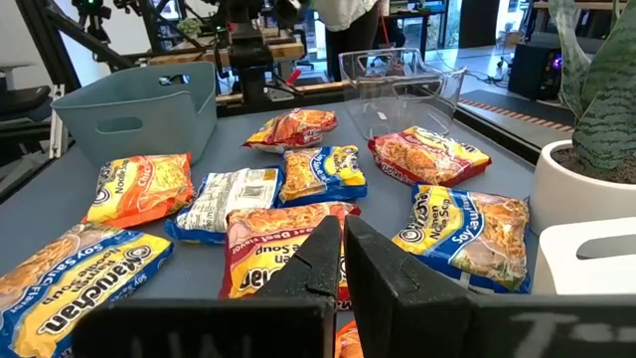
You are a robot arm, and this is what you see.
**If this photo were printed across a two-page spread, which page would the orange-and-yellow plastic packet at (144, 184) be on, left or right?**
Left.

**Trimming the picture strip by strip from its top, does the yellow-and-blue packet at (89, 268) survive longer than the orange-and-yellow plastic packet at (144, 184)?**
Yes.

